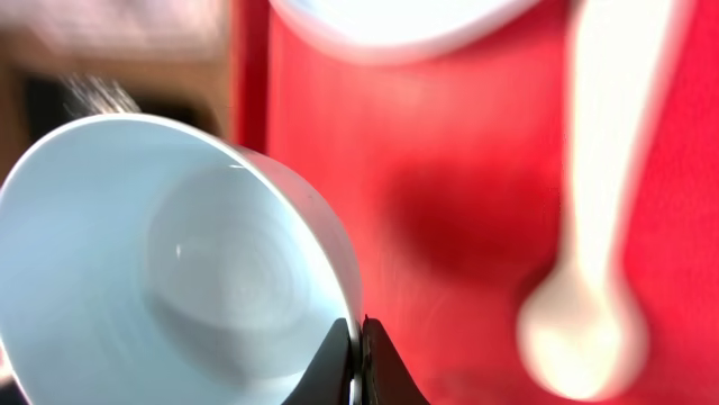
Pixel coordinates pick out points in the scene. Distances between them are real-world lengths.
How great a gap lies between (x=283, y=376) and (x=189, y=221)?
0.066 metres

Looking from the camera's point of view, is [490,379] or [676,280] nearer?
[676,280]

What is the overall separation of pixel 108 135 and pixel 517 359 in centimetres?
16.7

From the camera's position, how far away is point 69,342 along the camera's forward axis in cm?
11.4

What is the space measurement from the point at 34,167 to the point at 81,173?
0.41 inches

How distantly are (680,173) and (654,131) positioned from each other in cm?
1.5

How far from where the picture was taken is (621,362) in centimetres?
12.4

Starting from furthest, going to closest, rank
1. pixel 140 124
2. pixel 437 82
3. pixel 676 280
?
pixel 437 82 > pixel 676 280 > pixel 140 124

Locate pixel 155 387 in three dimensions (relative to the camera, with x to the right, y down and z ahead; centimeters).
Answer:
(-7.0, 6.5, 12.5)

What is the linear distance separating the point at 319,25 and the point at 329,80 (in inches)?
1.03

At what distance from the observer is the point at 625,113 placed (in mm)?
112

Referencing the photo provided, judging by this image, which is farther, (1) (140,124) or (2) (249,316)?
(2) (249,316)

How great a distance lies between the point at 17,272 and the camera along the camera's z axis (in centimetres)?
10.6

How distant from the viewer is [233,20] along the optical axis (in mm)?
205

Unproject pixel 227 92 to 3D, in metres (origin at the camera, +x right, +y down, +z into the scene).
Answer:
(-0.083, -0.070, 0.234)

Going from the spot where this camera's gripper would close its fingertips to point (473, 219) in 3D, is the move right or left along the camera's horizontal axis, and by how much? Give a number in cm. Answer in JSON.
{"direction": "right", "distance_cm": 4.9}

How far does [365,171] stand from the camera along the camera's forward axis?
0.180 meters

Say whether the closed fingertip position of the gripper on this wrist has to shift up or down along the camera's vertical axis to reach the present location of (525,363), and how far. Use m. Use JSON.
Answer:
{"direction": "down", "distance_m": 0.032}

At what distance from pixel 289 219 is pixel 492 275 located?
0.286 feet

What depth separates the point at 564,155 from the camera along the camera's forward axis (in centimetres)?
12.7

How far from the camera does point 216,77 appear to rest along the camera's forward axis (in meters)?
0.238

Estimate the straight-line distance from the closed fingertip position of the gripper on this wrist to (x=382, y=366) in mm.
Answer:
29

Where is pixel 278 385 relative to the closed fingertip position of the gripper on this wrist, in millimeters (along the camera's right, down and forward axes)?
(-28, 32, 37)

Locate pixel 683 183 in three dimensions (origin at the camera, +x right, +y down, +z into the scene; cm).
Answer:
(10.0, -0.5, 11.0)

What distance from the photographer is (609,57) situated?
0.111 m

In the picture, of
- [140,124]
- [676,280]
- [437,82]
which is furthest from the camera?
[437,82]
